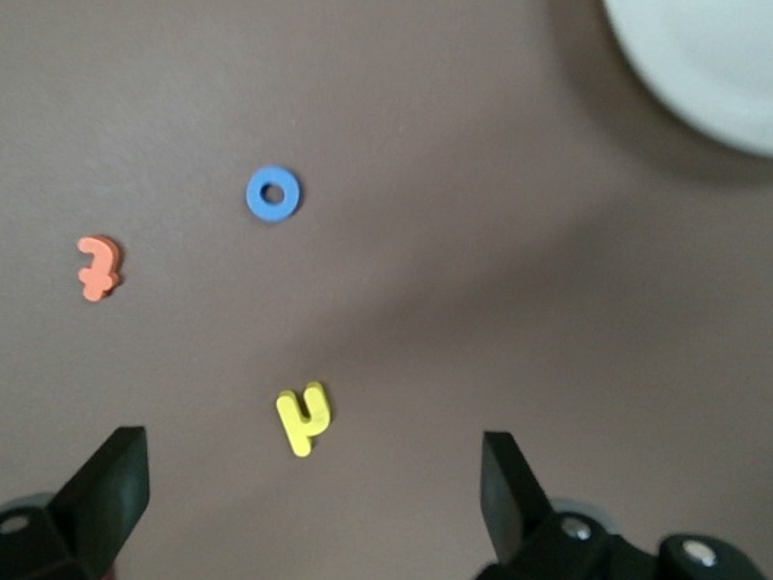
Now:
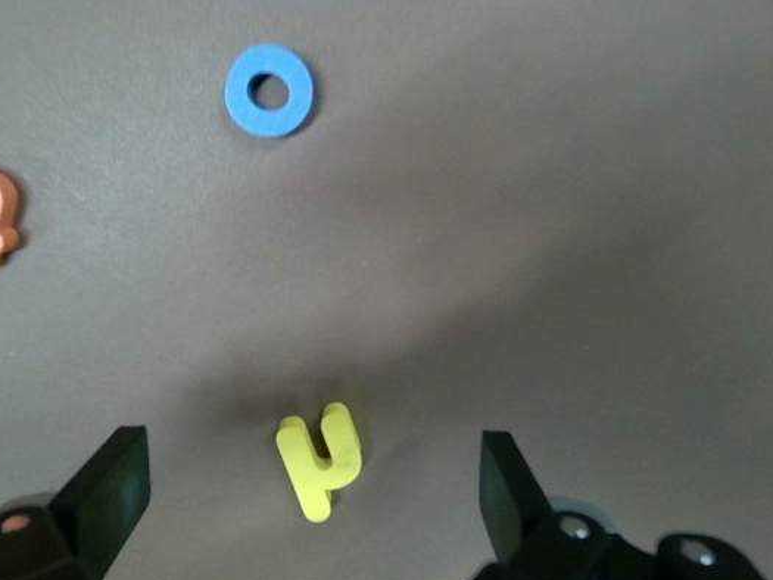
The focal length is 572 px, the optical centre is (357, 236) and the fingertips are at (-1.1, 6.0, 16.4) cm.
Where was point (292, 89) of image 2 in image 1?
[286, 192]
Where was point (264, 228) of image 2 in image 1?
[269, 273]
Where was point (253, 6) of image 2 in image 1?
[263, 142]
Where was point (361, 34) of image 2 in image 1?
[329, 158]
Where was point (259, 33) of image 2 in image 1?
[267, 158]
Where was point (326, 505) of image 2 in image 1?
[307, 445]
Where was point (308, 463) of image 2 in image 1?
[296, 419]
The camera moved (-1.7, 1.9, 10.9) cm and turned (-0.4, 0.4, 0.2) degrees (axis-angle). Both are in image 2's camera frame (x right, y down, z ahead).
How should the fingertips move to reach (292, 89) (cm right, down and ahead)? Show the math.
Match in image 1: (286, 192)
Lens distortion: small
With the camera's turn undone = (286, 192) rotated by (0.4, -0.4, -0.2) degrees = (282, 188)
Parallax in y = 188 − 89 = 99 px
Pixels from centre = 188 − 236 = -48 px
Depth = (focal length × move down − pixels from centre × move ahead) ÷ parallax = (572 × 1.9 − (-48) × 10.9) ÷ 99 = (1086.8 − (-523.2)) ÷ 99 = 1610 ÷ 99 = 16.3 cm
Right of the camera = (x − centre x) × depth ÷ focal length = (292 − 357) × 16.3 ÷ 572 = -1.9 cm
Down from the camera = (y − centre y) × depth ÷ focal length = (89 − 236) × 16.3 ÷ 572 = -4.2 cm
From the fingertips = (right, down, depth) − fingertips = (-1.9, -4.2, 16.3) − (-1.1, 6.0, 16.4) = (-0.8, -10.2, -0.1) cm
Between the fingers? no
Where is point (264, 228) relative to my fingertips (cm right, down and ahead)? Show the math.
Match in image 1: (269, 273)
Lens distortion: small
With the camera's turn undone = (269, 273) rotated by (0.4, -0.4, -0.2) degrees = (265, 269)
Parallax in y = 269 − 228 = 41 px
Pixels from centre = 269 − 236 = 33 px
Depth = (focal length × move down − pixels from centre × move ahead) ÷ parallax = (572 × 1.9 − 33 × 10.9) ÷ 41 = (1086.8 − 359.7) ÷ 41 = 727.1 ÷ 41 = 17.7 cm
Right of the camera = (x − centre x) × depth ÷ focal length = (264 − 357) × 17.7 ÷ 572 = -2.9 cm
Down from the camera = (y − centre y) × depth ÷ focal length = (228 − 236) × 17.7 ÷ 572 = -0.2 cm
From the fingertips = (right, down, depth) − fingertips = (-2.9, -0.2, 17.7) − (-1.1, 6.0, 16.4) = (-1.8, -6.2, 1.3) cm
Between the fingers? no
